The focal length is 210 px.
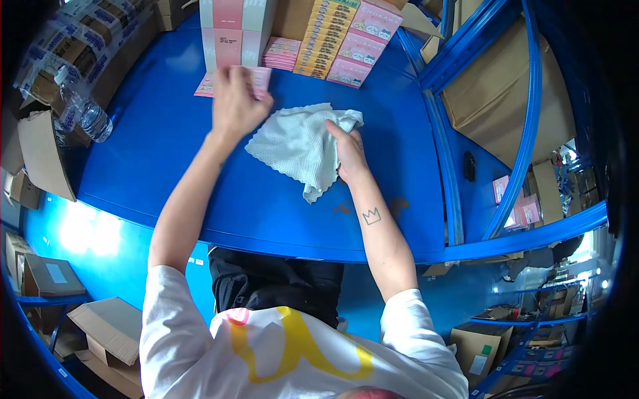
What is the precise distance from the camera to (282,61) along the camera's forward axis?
41.1 centimetres

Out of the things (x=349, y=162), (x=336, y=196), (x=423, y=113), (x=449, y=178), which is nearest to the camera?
(x=349, y=162)

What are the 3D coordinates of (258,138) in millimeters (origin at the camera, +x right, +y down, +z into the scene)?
(-97, -93, 375)

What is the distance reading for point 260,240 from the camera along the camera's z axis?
328 mm

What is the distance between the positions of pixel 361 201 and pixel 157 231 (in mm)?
333

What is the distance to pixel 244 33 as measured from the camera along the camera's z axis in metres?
0.297

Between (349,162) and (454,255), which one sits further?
(454,255)

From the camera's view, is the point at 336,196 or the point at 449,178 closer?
the point at 336,196

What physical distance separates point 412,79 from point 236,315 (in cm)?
90.7

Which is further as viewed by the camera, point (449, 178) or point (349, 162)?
point (449, 178)

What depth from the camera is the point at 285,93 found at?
0.426m

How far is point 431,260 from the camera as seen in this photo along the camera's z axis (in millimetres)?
409

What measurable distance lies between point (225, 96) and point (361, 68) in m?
0.322

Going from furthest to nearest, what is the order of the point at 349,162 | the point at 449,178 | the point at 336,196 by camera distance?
the point at 449,178
the point at 336,196
the point at 349,162

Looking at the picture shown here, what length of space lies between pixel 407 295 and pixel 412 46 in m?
1.039

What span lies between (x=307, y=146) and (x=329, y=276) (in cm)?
42.5

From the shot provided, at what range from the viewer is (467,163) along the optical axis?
1.661ft

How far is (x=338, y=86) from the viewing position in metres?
0.487

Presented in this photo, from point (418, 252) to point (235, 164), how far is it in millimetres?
430

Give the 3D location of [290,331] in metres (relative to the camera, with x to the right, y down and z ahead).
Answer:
(-0.034, 0.261, 0.304)

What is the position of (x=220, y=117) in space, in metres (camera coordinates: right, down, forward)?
(-0.141, -0.111, 0.289)

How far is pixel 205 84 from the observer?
1.226 ft

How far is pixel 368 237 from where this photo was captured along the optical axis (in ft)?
1.124
